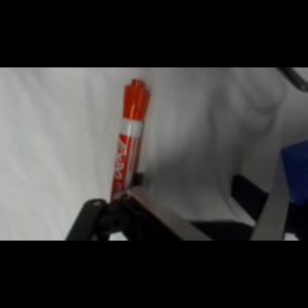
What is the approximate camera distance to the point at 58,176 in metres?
0.148

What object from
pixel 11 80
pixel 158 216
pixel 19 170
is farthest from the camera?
pixel 19 170

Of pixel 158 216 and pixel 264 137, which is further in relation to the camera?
pixel 264 137

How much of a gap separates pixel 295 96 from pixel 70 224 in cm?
22.0

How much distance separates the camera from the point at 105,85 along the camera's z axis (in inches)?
4.96

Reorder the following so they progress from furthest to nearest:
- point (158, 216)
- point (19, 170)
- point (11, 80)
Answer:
1. point (19, 170)
2. point (11, 80)
3. point (158, 216)

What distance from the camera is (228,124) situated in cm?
13.2

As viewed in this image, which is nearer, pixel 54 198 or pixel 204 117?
pixel 204 117

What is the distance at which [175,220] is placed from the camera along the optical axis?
0.080 metres

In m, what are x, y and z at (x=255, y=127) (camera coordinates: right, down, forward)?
(0.080, -0.023, 0.132)

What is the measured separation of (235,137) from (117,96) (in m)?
0.099

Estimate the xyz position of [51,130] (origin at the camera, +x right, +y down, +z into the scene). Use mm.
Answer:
(-85, -22, 137)

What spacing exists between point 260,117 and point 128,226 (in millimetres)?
126

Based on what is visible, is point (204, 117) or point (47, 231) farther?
point (47, 231)

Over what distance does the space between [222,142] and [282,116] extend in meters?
0.049

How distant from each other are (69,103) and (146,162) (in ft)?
0.253

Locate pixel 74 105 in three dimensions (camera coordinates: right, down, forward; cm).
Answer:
(-6.3, -4.0, 13.1)

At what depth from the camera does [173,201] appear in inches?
5.97

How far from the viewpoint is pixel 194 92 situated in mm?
126

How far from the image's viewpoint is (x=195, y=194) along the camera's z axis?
149mm

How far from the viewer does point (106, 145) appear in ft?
0.455

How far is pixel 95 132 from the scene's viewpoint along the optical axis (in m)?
0.136

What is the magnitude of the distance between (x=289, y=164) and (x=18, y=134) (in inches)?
8.77
